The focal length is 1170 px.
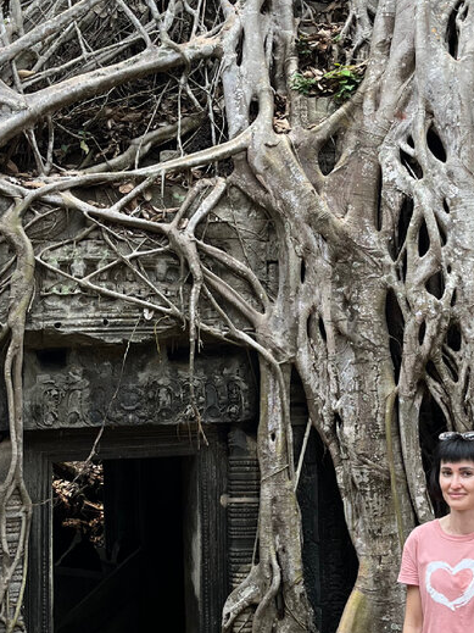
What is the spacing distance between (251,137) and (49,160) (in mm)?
989

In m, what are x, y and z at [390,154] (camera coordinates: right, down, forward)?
(0.71, -0.75, 5.39)

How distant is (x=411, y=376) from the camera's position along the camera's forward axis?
508 centimetres

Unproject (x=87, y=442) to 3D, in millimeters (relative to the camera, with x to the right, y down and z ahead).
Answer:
(-718, 604, 5711)

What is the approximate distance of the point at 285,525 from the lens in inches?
210

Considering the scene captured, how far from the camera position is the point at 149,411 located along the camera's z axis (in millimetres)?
5590

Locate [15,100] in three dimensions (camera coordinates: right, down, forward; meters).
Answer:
(-1.05, -1.03, 5.64)

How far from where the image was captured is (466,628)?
7.32 ft

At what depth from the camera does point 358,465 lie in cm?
516

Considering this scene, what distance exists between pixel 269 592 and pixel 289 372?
99 centimetres

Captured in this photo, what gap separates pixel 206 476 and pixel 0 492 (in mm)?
1000

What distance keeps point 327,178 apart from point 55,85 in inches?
55.2

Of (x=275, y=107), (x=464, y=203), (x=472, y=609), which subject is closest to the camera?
(x=472, y=609)

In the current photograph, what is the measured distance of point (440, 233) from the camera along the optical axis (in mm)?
5113

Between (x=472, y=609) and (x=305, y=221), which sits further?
(x=305, y=221)

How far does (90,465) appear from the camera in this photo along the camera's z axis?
34.1 ft

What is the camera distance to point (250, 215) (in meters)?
5.62

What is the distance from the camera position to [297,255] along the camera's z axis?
5.42m

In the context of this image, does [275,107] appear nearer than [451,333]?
No

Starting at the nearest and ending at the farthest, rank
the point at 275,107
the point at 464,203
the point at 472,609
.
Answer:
the point at 472,609 → the point at 464,203 → the point at 275,107

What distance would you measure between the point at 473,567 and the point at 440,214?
3.06 m

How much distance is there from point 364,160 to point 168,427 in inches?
63.0

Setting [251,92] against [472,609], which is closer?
[472,609]
